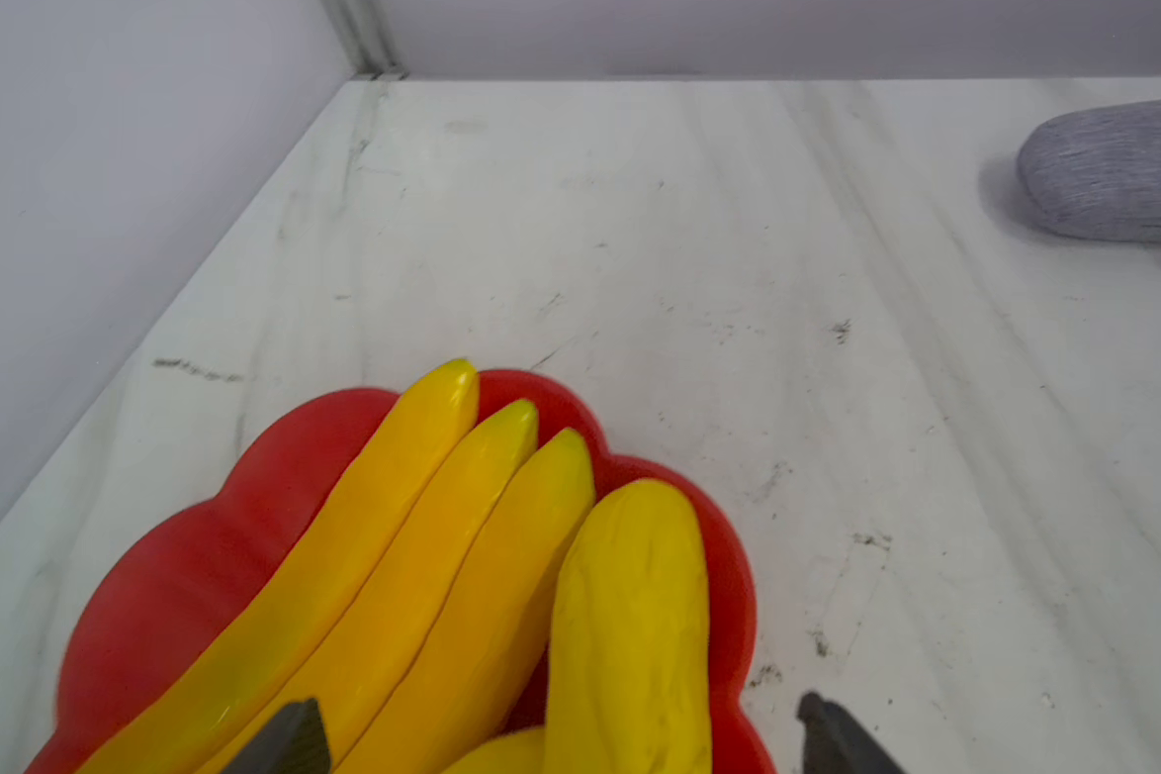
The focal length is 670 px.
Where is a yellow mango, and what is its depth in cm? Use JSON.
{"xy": [626, 713], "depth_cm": 16.2}
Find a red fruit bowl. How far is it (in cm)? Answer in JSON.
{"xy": [184, 581], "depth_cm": 26.4}
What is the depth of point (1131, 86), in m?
0.368
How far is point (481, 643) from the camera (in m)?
0.216
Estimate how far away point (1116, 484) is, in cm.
25.0
